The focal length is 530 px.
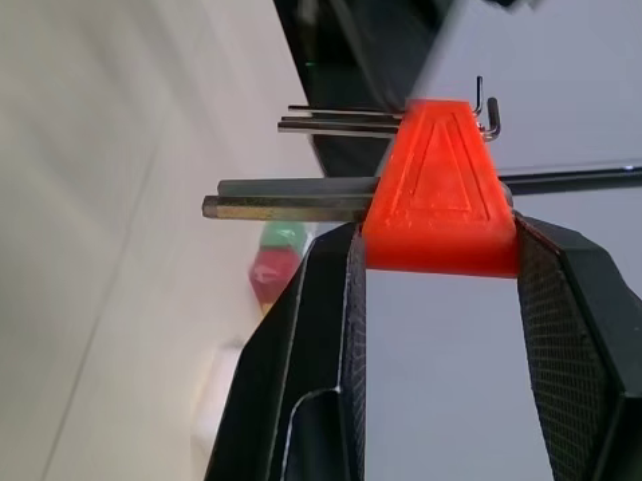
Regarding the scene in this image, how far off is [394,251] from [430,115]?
0.123ft

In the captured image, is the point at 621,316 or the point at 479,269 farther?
the point at 479,269

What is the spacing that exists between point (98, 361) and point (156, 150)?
12.1cm

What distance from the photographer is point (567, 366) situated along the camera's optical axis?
68 mm

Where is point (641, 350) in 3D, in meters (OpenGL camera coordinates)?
(0.037, -0.013, -0.060)

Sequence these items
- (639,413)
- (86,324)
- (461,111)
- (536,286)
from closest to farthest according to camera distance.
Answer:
(639,413)
(536,286)
(461,111)
(86,324)

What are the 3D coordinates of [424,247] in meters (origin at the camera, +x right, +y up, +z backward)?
(0.018, -0.001, -0.091)

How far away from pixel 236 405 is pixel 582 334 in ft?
0.138

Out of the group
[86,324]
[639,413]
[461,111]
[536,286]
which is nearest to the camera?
[639,413]

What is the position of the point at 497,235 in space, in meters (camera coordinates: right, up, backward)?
(0.031, 0.001, -0.090)

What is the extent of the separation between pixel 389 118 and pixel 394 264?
0.127 ft

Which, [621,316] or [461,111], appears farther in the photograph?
[461,111]

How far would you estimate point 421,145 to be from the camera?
0.108 meters

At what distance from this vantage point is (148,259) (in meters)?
0.305

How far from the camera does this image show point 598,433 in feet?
0.196

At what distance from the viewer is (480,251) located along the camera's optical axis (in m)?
0.090

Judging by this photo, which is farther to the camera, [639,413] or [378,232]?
[378,232]

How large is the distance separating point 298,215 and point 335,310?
4.5cm

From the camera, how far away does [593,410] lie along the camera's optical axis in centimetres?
6.1

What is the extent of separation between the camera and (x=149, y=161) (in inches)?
12.04

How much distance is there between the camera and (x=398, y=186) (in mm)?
100

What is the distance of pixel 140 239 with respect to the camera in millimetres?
297
